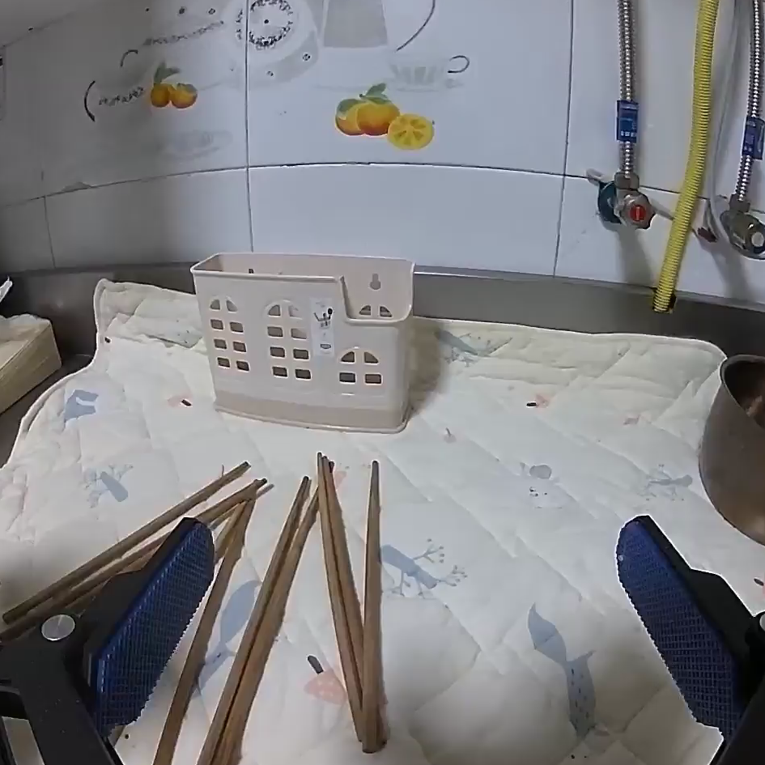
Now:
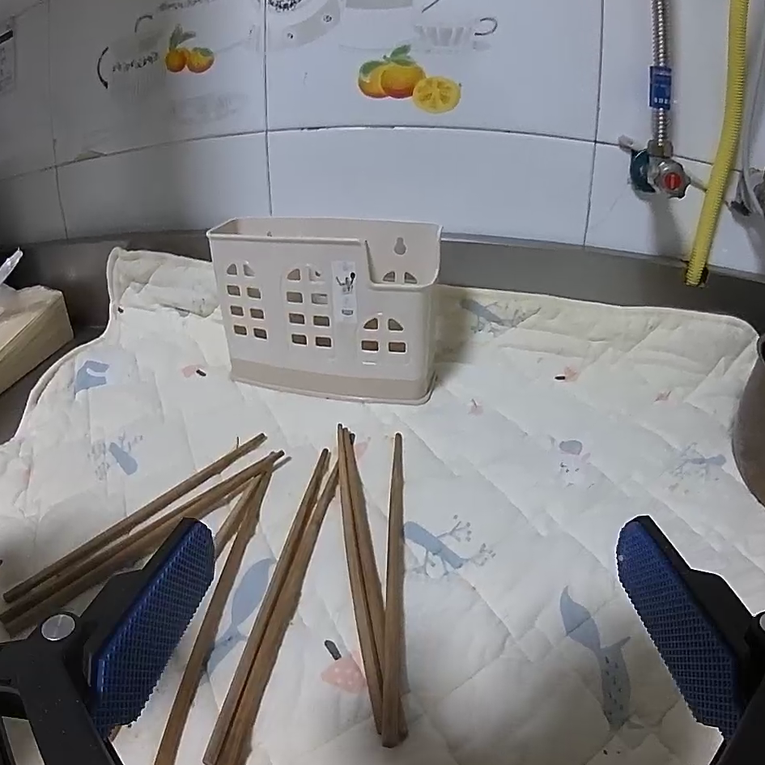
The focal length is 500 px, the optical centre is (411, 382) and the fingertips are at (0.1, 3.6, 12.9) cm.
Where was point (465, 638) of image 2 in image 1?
[438, 653]
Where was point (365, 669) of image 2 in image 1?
[345, 682]
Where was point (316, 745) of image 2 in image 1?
[301, 752]
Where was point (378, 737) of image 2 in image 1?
[359, 744]
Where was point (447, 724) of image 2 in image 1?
[423, 732]
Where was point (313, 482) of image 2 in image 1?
[295, 508]
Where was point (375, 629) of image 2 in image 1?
[354, 645]
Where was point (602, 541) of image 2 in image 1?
[571, 559]
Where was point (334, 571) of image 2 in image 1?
[315, 591]
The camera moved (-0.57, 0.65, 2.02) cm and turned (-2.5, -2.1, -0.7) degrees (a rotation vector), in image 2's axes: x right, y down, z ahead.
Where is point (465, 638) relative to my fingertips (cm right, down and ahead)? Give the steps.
Match in image 1: (438, 653)
Lens distortion: too large to triangulate
Depth ≈ 23.8 cm
Right of the camera ≈ 2.8 cm
Down from the camera ≈ 13.5 cm
Offset = (right, down, depth) - fingertips = (2.8, 13.5, 23.8) - (0.1, 3.6, 12.9) = (2.7, 9.9, 10.9) cm
Between the fingers? no
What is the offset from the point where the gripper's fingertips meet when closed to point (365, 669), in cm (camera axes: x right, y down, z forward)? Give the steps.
Match in image 1: (345, 682)
Lens distortion: too large to triangulate
Depth ≈ 22.0 cm
Right of the camera ≈ -2.3 cm
Down from the camera ≈ 14.4 cm
Offset = (right, down, depth) - fingertips = (-2.3, 14.4, 22.0) - (0.1, 3.6, 12.9) = (-2.4, 10.8, 9.1) cm
Between the fingers? no
